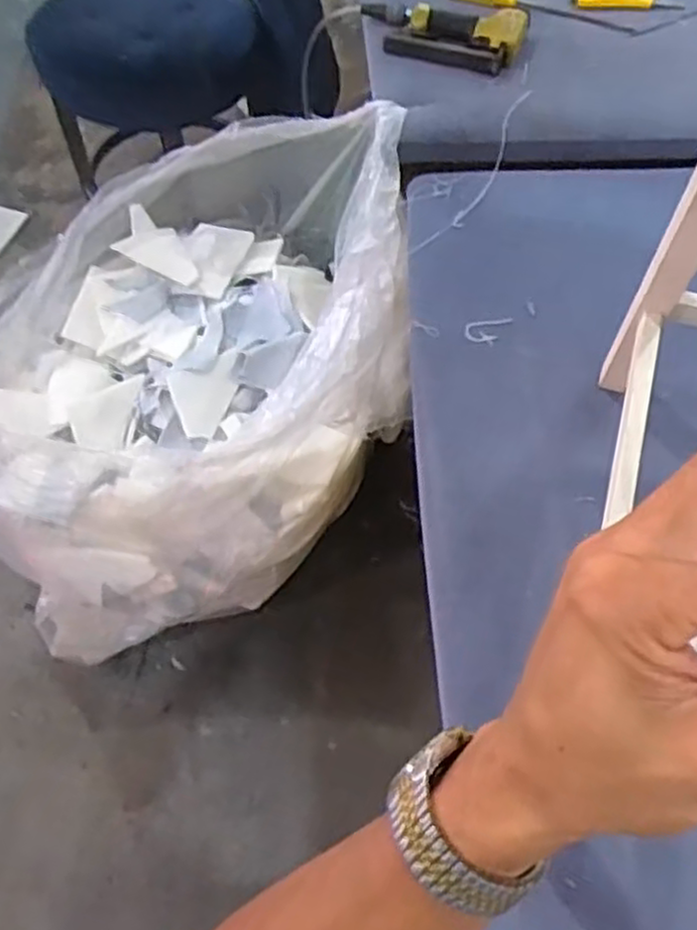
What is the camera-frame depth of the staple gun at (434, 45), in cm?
114.3
